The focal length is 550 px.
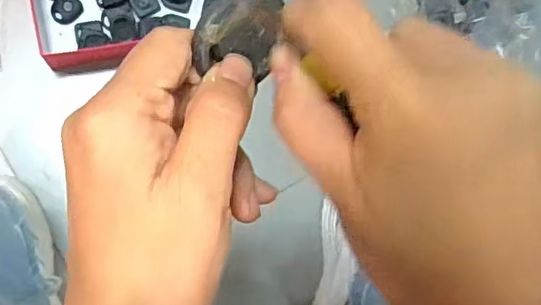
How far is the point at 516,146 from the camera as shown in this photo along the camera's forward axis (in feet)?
0.55

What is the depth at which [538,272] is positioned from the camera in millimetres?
170

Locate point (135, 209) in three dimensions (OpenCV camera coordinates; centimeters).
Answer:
(-3.9, 1.6, 15.4)

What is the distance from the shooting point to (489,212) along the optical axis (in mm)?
160

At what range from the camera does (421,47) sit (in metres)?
0.18

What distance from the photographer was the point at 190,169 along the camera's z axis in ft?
0.52

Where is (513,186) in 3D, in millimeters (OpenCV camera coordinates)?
(67, 9, 164)

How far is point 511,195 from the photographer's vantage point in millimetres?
163

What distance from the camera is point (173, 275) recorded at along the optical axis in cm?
15.8

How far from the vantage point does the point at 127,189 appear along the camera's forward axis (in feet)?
0.50

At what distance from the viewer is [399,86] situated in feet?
0.49

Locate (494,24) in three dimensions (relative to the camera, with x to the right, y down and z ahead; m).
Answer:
(0.261, -0.153, 0.684)
